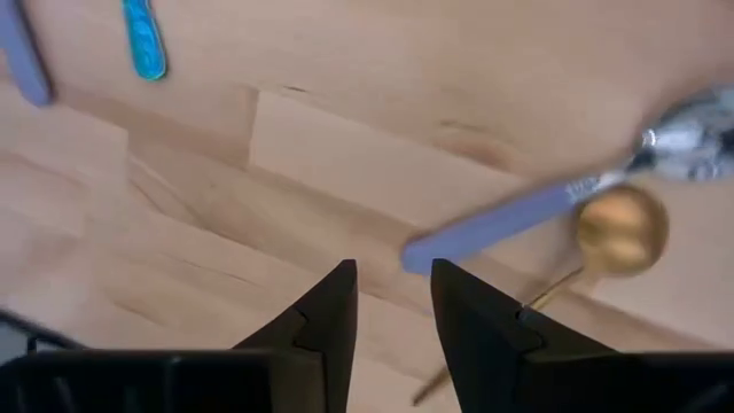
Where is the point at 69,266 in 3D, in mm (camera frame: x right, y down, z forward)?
(-216, 43, 271)

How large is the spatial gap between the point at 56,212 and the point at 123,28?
0.470 feet

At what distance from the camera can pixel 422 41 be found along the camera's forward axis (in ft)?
0.532

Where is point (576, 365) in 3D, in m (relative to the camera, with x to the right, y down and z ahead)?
(0.027, 0.020, 0.048)

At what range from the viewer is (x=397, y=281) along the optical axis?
0.207 meters

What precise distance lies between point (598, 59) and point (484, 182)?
0.067 m

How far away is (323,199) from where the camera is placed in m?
0.200

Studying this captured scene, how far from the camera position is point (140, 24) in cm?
18.9

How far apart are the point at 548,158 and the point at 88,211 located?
0.279 meters

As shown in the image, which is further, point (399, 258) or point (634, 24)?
point (399, 258)

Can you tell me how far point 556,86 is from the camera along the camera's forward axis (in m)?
0.156

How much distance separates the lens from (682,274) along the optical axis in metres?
0.169

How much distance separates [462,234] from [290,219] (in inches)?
3.68

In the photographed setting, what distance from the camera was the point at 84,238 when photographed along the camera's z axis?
257 mm

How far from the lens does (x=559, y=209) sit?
16.8 cm

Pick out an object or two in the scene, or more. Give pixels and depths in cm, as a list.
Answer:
- gold spoon [621, 227]: 16.2 cm
- lavender-handled spoon [522, 211]: 17.2 cm

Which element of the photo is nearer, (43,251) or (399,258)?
(399,258)

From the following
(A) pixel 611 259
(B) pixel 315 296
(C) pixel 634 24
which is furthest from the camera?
(A) pixel 611 259
